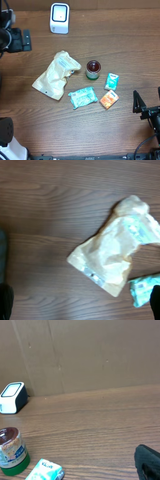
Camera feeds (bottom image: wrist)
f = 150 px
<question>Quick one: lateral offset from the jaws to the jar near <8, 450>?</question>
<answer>11.1 centimeters left</answer>
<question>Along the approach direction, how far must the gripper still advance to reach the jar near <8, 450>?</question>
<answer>14.9 centimeters</answer>
